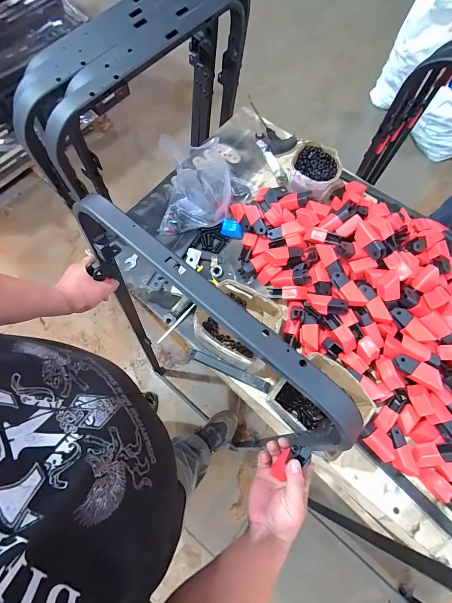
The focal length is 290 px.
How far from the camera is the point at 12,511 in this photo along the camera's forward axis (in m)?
0.189

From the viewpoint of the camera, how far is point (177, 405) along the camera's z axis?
1.349 metres

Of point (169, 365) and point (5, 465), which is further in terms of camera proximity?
point (169, 365)

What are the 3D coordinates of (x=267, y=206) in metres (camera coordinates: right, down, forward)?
(0.099, -0.227, 0.705)

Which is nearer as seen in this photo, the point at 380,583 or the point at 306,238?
the point at 306,238

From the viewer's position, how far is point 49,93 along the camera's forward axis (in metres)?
0.474

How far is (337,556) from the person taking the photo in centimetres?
130.0

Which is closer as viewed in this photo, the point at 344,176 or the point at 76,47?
the point at 76,47

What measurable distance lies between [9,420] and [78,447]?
5.9cm

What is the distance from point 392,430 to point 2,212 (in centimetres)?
209.7

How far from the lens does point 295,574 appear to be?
4.298 feet

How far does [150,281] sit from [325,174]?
1.672ft

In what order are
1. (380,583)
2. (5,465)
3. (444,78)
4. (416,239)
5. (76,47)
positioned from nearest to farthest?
(5,465) < (76,47) < (416,239) < (444,78) < (380,583)

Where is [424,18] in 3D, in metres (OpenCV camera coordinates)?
(1.091, -1.560, 1.617)

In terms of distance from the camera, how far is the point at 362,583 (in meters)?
1.217

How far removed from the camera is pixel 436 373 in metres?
0.541

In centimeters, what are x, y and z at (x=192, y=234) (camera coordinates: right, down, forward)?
(-8.1, -16.4, 72.0)

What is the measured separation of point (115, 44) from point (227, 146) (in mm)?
373

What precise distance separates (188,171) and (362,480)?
76.9cm

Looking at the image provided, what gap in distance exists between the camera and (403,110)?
638mm

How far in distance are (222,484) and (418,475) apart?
0.899m

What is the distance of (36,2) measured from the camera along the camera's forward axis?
125.2 centimetres

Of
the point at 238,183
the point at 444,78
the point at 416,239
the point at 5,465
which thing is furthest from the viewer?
the point at 444,78
